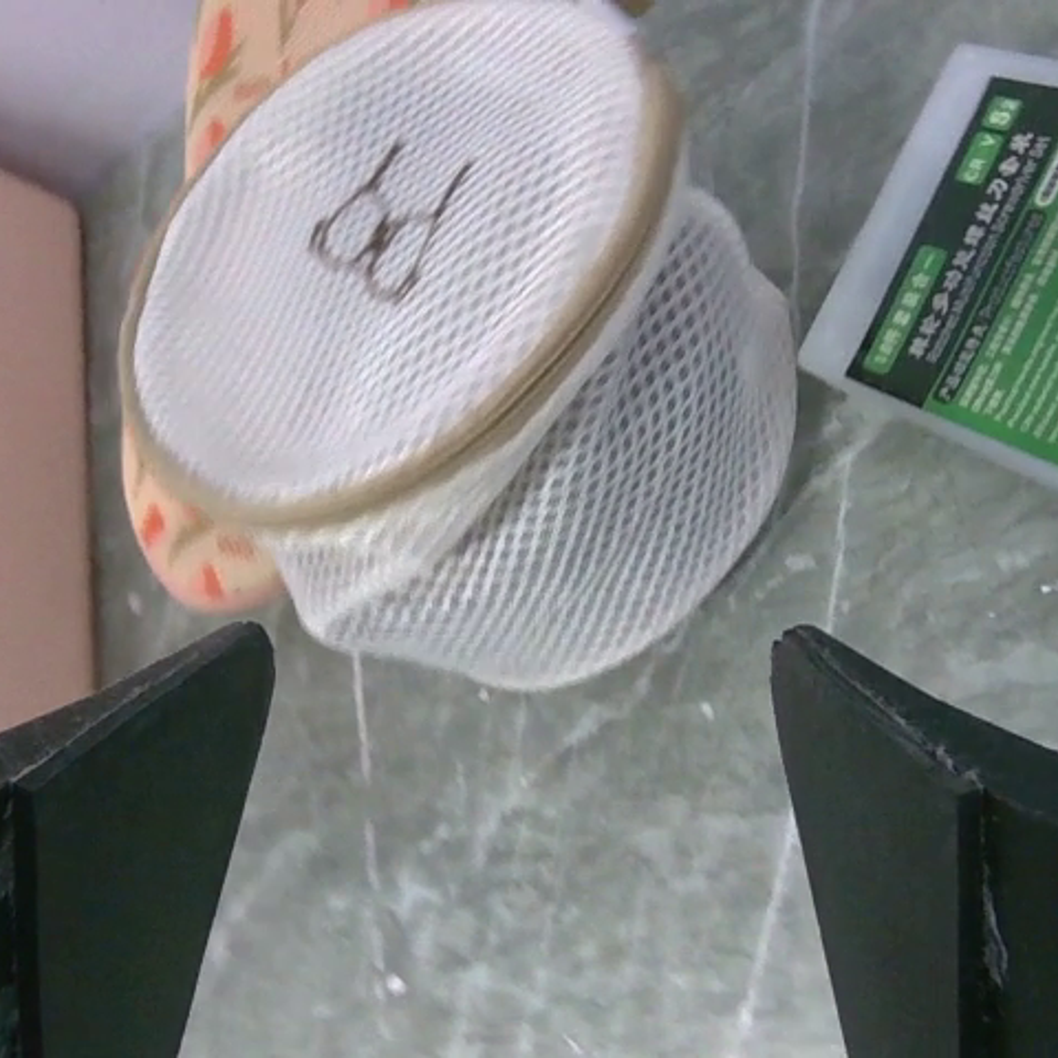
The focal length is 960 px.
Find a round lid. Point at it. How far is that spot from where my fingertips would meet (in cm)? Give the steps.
Where the fingertips would meet: at (520, 645), depth ≈ 14.9 cm
Round lid: at (400, 243), depth ≈ 23.7 cm
Forward = object depth - fingertip depth = 23.7 - 14.9 = 8.8 cm
Right of the fingertips ≈ -3.3 cm
Down from the fingertips ≈ -8.9 cm
Straight-line distance = √(forward² + right² + down²) = √(8.8² + (-3.3)² + (-8.9)²) = 12.9 cm
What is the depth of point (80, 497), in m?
0.543
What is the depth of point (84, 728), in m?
0.098
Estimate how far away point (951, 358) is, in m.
0.217
